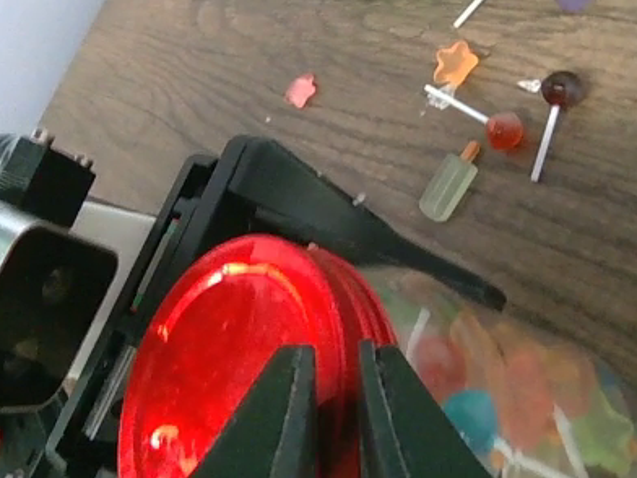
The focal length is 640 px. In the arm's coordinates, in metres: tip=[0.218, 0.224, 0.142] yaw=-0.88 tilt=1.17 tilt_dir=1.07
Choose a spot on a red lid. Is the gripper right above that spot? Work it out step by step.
Red lid: at (260, 295)
Spot straight below the gripper: (517, 434)
Offset right in the picture ≈ -0.019 m
Offset up in the picture ≈ 0.018 m
Picture right, in the arm's axes = (cos(yaw), sin(yaw)) = (cos(-0.88), sin(-0.88)) = (0.637, -0.771)
Picture up, in the arm's axes = (-sin(yaw), cos(yaw)) = (0.771, 0.637)
Move = offset right × picture right + offset up × picture up = -0.019 × (0.637, -0.771) + 0.018 × (0.771, 0.637) = (0.002, 0.026) m
New position = tip + move = (0.218, 0.224) + (0.002, 0.026) = (0.220, 0.250) m
Distance to move = √(0.002² + 0.026²) = 0.026 m
Lined up (within 0.02 m)? 0.026 ≥ 0.02, so no
